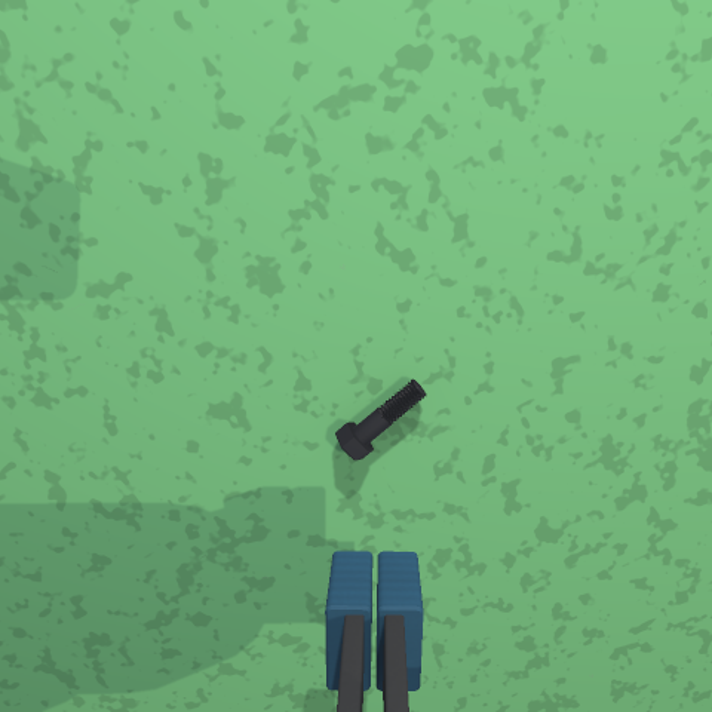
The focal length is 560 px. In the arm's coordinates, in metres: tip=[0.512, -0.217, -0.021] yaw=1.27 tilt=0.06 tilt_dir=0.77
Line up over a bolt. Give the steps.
Bolt: at (377, 422)
Going straight down, the gripper lands at: (368, 486)
Error right in the picture ≈ 0.002 m
Error up in the picture ≈ 0.024 m
Picture right, in the arm's axes = (cos(yaw), sin(yaw)) = (cos(1.27), sin(1.27)) = (0.296, 0.955)
Picture up, in the arm's axes = (-sin(yaw), cos(yaw)) = (-0.955, 0.296)
Move = error right · picture right + error up · picture up = 0.002 · (0.296, 0.955) + 0.024 · (-0.955, 0.296) = (-0.022, 0.009) m
Goal = tip + move = (0.512, -0.217) + (-0.022, 0.009) = (0.490, -0.208) m
Length of the move = √((-0.022)² + 0.009²) = 0.024 m
Lined up already (within 0.02 m)? 0.024 ≥ 0.02, so no
